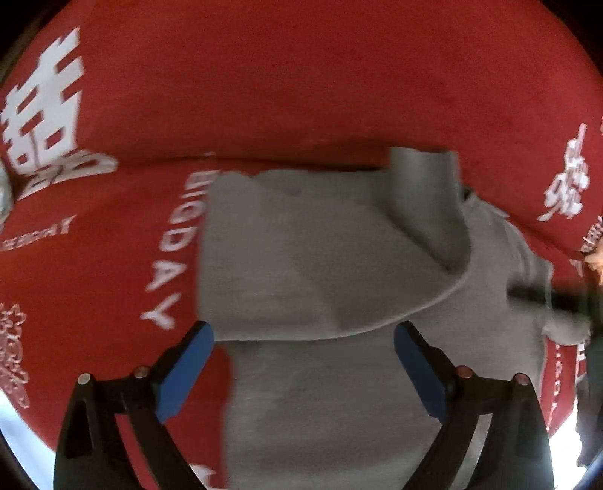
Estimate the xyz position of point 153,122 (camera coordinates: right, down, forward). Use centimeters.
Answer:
(-17.6, -15.8, 20.3)

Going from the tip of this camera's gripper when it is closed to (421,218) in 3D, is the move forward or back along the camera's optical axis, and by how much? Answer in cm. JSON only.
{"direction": "forward", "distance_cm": 9.1}

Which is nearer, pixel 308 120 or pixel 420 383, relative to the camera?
pixel 420 383

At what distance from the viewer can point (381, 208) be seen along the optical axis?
23.6cm

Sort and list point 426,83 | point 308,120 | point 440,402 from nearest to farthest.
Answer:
point 440,402 → point 426,83 → point 308,120

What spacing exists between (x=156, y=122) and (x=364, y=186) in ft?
0.85

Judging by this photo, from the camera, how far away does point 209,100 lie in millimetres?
188

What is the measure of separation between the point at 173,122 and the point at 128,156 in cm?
10.8

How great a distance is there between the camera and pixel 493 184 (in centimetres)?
21.9

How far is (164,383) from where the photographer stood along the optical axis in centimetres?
6.3

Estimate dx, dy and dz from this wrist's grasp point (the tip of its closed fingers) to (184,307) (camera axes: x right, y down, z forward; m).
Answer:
(-0.106, 0.013, 0.057)

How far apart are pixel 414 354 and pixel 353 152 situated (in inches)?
8.52

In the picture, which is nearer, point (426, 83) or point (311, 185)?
point (426, 83)

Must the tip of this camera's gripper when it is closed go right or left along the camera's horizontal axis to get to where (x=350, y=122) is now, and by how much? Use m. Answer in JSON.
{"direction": "right", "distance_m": 0.049}

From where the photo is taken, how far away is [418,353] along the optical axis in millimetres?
81

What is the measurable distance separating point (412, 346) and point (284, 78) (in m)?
0.23

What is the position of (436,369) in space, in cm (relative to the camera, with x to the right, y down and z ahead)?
(5.0, 4.3, 6.8)

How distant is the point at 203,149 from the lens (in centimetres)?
24.3

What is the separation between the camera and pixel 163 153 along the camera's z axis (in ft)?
0.81

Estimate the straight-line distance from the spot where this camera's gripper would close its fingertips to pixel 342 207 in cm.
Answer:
13.5

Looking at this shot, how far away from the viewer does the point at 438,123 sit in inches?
6.91

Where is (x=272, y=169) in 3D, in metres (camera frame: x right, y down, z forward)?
(-0.034, -0.098, 0.254)

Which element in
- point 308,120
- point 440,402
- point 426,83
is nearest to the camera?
point 440,402

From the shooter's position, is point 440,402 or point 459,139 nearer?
point 440,402

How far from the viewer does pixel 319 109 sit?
7.65 inches

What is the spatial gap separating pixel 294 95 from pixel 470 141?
0.19m

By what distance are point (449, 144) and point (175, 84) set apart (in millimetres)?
299
